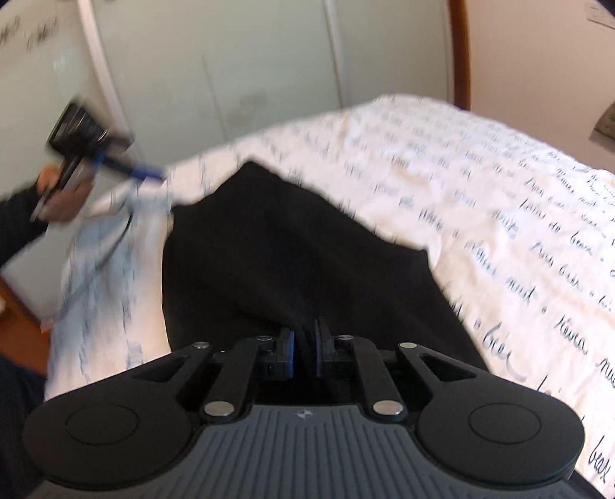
Operator: Depth reading at pixel [107, 286]?
a. 141 millimeters
b. 300 millimeters
c. 635 millimeters
Robot: b. 300 millimeters
Operator: Is pixel [143, 102] less than 330 millimeters out from the lens?
a. No
b. Yes
Robot: a. No
Operator: Which is at a greater distance from the camera, pixel [415, 101] or pixel [511, 264]?
a. pixel [511, 264]
b. pixel [415, 101]
Robot: b. pixel [415, 101]
Operator: Where along the depth axis is pixel [344, 227], counting from the camera?
a. 496 millimeters
b. 299 millimeters
c. 824 millimeters
Robot: b. 299 millimeters
Operator: How far off is pixel [143, 102] from pixel [107, 286]?
a. 642 millimeters
b. 1150 millimeters
c. 2060 millimeters
Robot: a. 642 millimeters
Operator: How far from the camera would you say pixel [173, 172] is?
a. 499 millimeters
b. 1083 millimeters
c. 229 millimeters
Robot: a. 499 millimeters
